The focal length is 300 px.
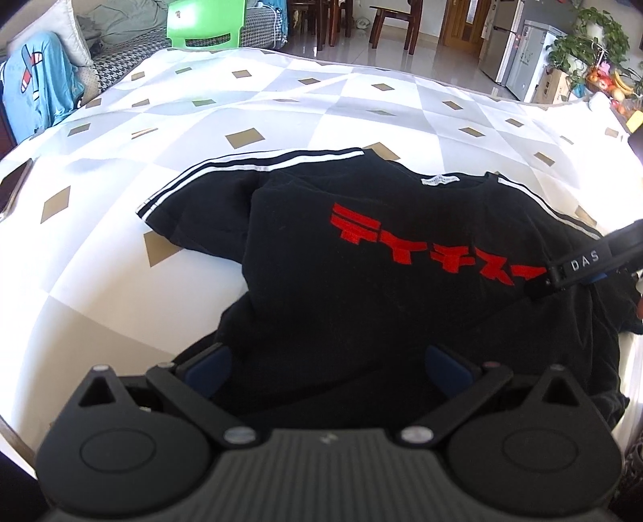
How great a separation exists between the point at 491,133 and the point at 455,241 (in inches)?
16.02

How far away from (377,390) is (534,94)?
245.3cm

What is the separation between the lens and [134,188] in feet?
0.865

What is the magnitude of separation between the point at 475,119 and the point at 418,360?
1.980 ft

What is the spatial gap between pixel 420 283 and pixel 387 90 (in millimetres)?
565

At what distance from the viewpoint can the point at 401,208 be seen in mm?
265

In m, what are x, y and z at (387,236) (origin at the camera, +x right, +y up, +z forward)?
(0.049, 0.032, 0.240)

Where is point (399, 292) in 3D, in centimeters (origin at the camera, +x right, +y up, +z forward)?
(5.2, -1.2, 21.0)

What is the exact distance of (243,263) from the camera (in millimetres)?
201

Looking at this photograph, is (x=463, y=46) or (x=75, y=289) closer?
(x=75, y=289)

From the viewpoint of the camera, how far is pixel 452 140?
390mm

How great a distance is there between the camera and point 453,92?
65.5 centimetres

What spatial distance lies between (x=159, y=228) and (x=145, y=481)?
228 millimetres

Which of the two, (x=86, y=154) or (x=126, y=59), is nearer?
(x=86, y=154)

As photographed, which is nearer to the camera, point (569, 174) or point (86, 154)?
point (86, 154)

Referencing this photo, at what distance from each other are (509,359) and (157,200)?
1.030 ft

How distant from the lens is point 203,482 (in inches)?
1.72

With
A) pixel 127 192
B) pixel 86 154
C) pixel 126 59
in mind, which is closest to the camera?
pixel 127 192

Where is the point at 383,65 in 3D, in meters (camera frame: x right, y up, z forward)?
(0.408, 1.543, 1.767)

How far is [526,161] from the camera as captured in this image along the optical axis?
40.5 centimetres

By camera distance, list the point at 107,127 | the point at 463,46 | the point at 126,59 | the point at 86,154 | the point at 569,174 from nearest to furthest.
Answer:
the point at 86,154, the point at 107,127, the point at 569,174, the point at 126,59, the point at 463,46

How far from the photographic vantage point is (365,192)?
273 millimetres

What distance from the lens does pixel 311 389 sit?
16.4cm
